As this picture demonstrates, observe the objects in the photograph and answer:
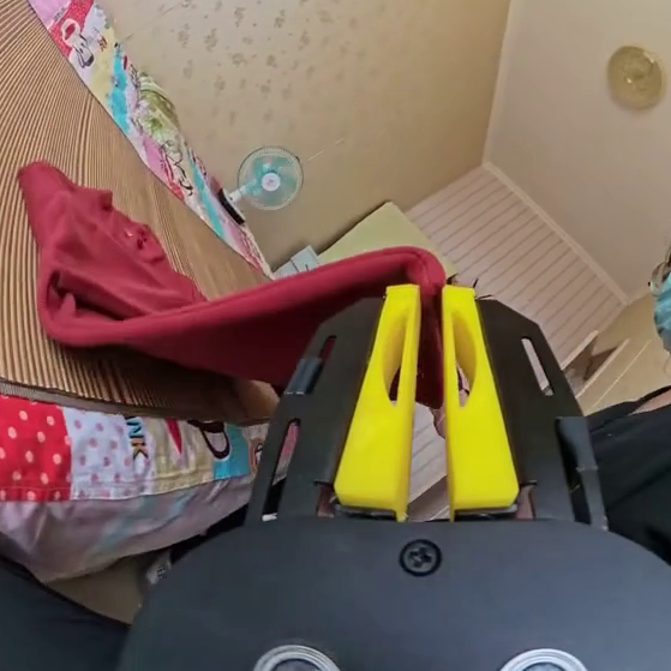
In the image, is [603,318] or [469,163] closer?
[603,318]

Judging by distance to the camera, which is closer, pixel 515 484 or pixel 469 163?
pixel 515 484

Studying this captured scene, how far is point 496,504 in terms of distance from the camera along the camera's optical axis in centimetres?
6.0

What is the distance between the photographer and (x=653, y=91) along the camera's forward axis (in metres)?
1.186

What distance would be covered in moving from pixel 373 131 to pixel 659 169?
2402 mm

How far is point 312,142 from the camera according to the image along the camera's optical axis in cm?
233.3

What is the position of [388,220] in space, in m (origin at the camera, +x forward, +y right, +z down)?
(3.304, 0.504, -1.169)

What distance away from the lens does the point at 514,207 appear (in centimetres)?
324.2

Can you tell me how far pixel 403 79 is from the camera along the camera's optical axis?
84.22 inches

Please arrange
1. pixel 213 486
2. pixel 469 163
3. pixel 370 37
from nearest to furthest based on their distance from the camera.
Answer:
pixel 213 486 < pixel 370 37 < pixel 469 163

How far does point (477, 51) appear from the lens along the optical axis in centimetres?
208.8

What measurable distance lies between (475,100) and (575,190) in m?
1.383

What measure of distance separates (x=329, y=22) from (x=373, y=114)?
0.913m

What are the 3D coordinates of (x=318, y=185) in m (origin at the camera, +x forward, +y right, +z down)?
(2.743, -0.192, -1.252)

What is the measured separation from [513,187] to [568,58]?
1.755 m

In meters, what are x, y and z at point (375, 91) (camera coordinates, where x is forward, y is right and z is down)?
(2.156, 0.193, -1.829)

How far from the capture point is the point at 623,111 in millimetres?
1524

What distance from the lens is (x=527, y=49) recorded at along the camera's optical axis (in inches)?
76.28

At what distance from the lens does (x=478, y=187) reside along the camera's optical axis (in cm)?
342.4

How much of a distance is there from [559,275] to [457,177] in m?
1.708

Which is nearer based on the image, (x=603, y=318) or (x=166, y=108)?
(x=166, y=108)

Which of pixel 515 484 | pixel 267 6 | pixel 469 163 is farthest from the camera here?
pixel 469 163

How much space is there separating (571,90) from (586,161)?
68.9 centimetres
